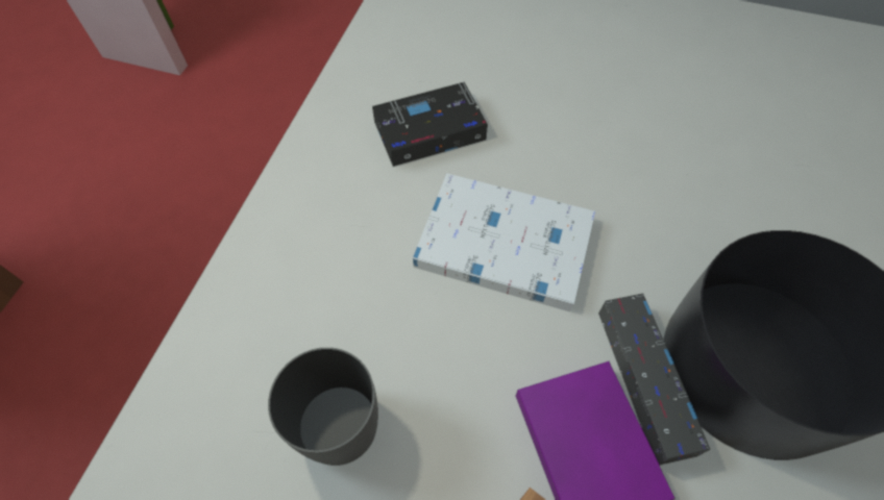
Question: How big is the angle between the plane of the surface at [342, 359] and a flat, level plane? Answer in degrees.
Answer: 88

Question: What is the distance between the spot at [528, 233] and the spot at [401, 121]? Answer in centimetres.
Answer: 20.8

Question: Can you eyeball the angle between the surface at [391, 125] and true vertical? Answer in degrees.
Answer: 90

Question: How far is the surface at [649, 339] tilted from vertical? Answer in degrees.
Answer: 90

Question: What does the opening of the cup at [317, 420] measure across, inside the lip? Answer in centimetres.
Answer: 8.2

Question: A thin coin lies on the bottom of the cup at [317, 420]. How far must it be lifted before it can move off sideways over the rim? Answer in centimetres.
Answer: 8.6

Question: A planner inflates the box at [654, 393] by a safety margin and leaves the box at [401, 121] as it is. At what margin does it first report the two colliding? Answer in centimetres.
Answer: 25.6

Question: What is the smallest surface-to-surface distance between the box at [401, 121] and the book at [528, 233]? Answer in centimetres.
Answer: 4.6

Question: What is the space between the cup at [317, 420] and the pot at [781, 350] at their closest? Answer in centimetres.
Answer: 27.3

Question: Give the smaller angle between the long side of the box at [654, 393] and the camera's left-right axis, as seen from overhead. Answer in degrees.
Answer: 78

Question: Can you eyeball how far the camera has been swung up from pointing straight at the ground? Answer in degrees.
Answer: 31

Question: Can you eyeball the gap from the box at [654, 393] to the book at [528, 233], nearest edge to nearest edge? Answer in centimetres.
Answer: 2.8

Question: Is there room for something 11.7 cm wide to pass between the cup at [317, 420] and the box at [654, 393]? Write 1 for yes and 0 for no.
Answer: 1

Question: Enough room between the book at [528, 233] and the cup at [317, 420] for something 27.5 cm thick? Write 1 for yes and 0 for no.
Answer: 0

